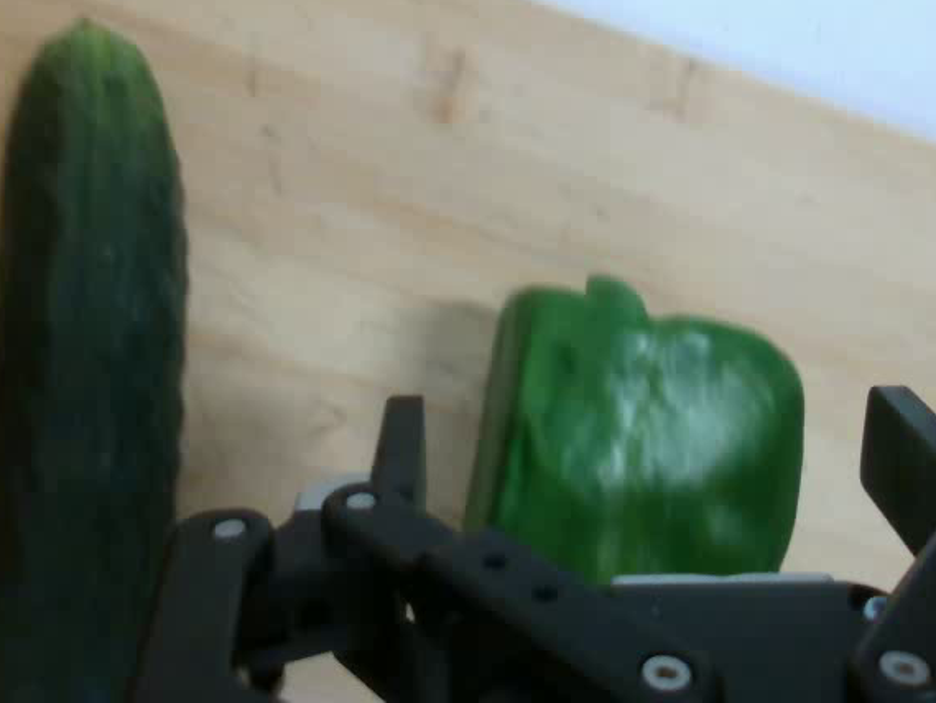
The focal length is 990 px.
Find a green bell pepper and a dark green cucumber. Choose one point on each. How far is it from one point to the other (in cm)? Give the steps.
Green bell pepper: pixel (644, 442), depth ~ 18.7 cm
Dark green cucumber: pixel (86, 358), depth ~ 20.9 cm
Offset across the image ~ 11.4 cm
Depth offset = 20.9 - 18.7 = 2.2 cm
Distance = sqrt(offset across the image**2 + depth offset**2) = sqrt(11.4**2 + 2.2**2) = 11.6 cm
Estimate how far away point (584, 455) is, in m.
0.18
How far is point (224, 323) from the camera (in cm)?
24.8
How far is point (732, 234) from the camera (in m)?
0.28
